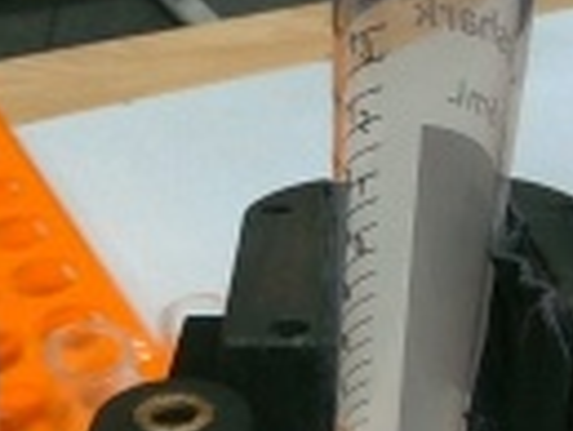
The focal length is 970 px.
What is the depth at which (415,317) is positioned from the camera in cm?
8.0

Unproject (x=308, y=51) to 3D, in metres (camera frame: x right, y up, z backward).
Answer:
(0.013, 0.092, -0.546)

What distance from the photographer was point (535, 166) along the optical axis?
433mm

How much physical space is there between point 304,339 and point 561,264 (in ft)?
0.077

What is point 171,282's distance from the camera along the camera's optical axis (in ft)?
1.131

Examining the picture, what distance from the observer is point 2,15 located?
1886 mm

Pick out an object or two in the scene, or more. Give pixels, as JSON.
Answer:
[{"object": "clear red-capped tube", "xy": [419, 255]}]

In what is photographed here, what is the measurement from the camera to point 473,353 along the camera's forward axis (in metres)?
0.086

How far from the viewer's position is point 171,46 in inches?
21.13

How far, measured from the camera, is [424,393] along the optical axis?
0.282 feet

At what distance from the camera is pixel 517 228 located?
89 millimetres

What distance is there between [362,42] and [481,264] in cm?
2.2

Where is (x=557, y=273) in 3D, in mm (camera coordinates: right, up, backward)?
(23, -5, -80)
